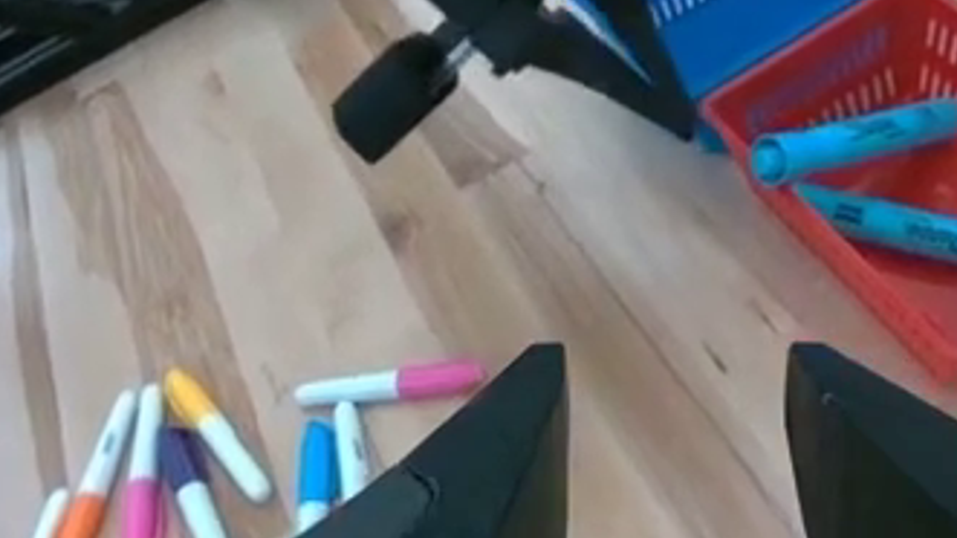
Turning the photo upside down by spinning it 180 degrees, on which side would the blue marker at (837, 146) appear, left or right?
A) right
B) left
B
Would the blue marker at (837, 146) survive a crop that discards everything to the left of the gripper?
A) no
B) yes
B
